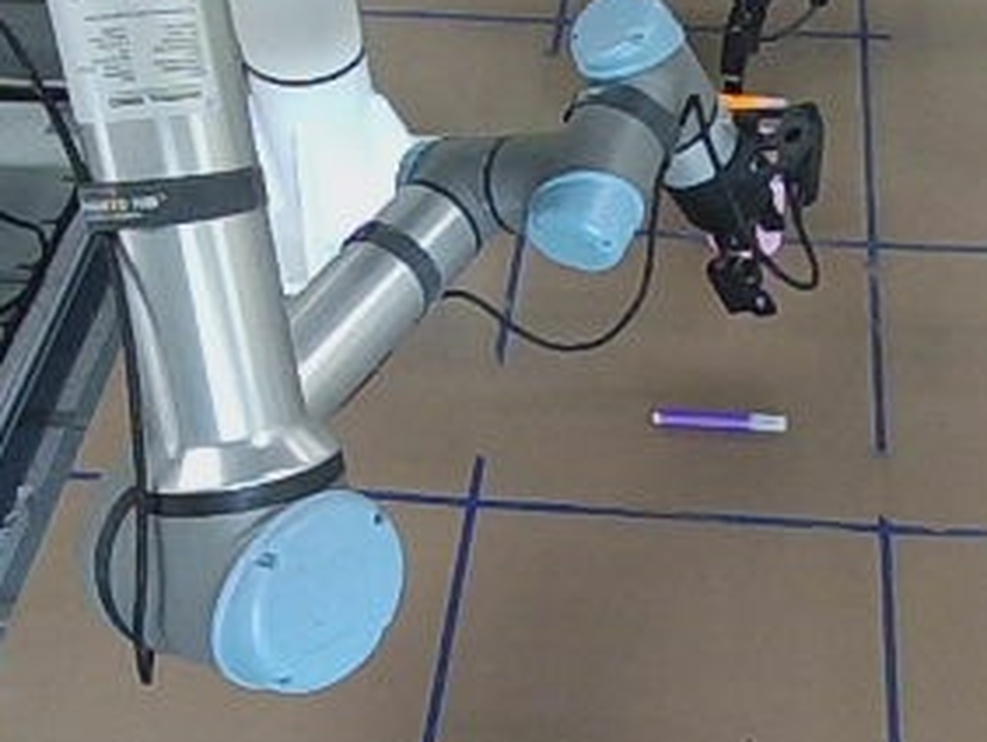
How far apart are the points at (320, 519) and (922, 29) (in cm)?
133.9
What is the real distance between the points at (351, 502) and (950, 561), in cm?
68.4
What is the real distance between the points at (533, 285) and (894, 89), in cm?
57.1
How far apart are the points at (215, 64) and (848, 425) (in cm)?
80.3
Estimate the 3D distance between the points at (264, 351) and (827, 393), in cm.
76.8
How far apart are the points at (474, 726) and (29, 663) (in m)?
0.407
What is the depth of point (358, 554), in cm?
72.2
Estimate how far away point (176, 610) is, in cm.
70.5
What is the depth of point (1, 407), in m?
2.287
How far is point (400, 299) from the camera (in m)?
0.933
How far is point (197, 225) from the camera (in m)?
0.657
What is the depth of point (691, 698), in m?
1.133
